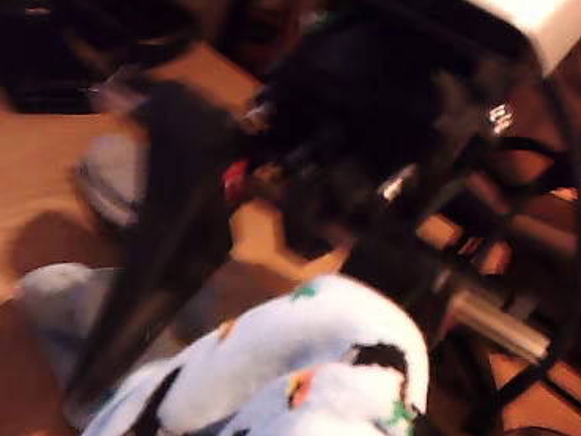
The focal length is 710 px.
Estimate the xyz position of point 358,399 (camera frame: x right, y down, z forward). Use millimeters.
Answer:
(10, 28, 107)

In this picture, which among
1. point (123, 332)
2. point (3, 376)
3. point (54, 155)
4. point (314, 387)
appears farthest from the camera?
point (54, 155)

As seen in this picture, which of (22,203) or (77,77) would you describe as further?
(77,77)

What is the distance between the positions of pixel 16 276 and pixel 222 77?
1.315 ft

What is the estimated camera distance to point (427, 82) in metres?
0.21

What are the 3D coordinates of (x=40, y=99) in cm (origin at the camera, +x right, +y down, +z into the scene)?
(-21.0, -9.9, 64.1)

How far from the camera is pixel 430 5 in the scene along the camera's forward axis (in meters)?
0.17

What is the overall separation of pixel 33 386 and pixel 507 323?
346 mm

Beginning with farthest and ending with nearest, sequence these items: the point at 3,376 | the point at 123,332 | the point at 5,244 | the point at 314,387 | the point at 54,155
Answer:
1. the point at 54,155
2. the point at 5,244
3. the point at 3,376
4. the point at 123,332
5. the point at 314,387

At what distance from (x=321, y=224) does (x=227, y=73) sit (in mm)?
673

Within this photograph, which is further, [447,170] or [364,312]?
[447,170]

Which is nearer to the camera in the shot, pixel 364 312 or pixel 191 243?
pixel 364 312

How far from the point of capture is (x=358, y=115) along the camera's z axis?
0.21 meters

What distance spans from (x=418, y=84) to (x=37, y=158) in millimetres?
463

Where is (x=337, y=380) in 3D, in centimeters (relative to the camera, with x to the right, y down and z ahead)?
(0.7, 2.6, 11.0)

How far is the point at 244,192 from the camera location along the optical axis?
228 mm

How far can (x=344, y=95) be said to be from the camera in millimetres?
213

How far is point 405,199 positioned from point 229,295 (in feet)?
1.27

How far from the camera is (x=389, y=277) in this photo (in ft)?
0.59

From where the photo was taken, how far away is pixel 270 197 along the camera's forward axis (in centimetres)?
21.9

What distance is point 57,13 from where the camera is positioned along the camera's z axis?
2.365 ft

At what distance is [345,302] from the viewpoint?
0.12m

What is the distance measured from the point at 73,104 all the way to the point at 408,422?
60.4 centimetres
